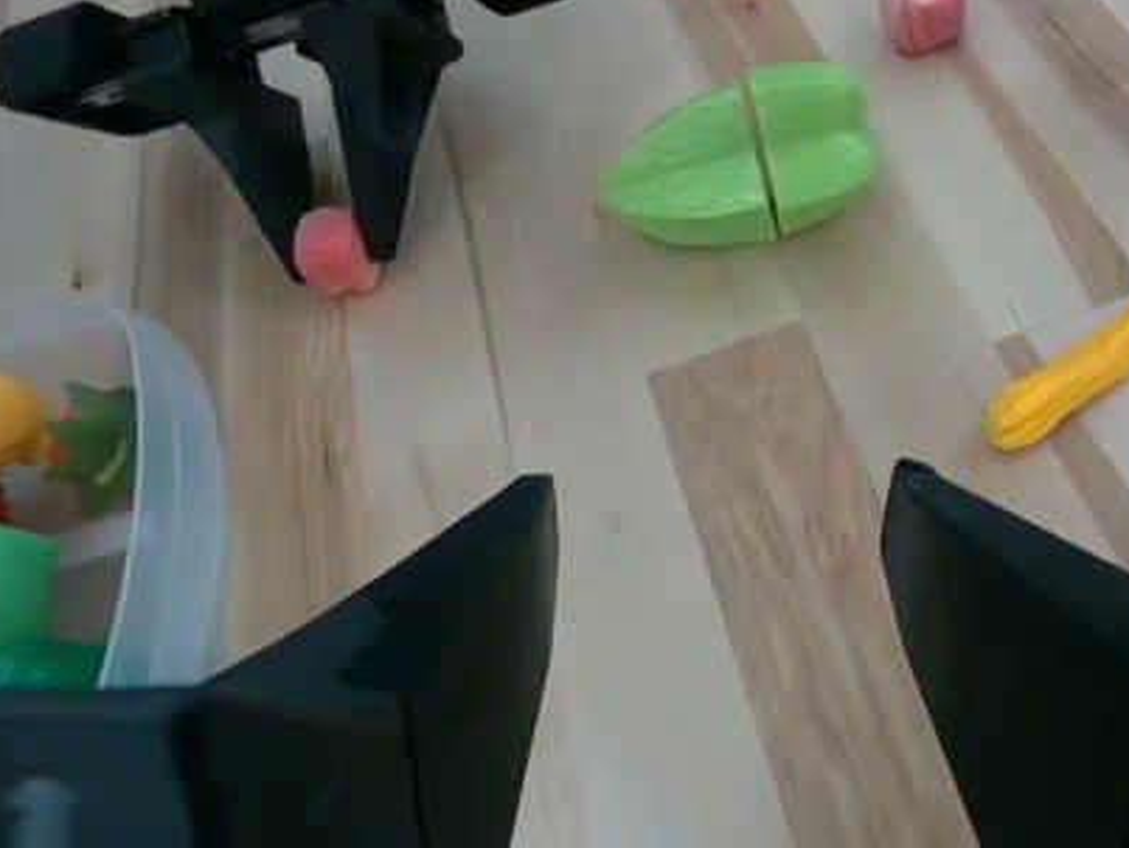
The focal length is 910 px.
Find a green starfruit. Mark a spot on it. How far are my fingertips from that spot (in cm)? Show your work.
Where the fingertips would meet: pixel (714, 511), depth ≈ 11.0 cm
Green starfruit: pixel (748, 153), depth ≈ 24.5 cm
Forward = object depth - fingertip depth = 24.5 - 11.0 = 13.5 cm
Right of the fingertips ≈ 2.2 cm
Down from the fingertips ≈ -7.3 cm
Straight-line distance = √(forward² + right² + down²) = √(13.5² + 2.2² + (-7.3)²) = 15.5 cm
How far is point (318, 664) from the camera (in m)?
0.06
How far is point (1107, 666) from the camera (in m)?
0.06
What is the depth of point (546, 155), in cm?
31.2
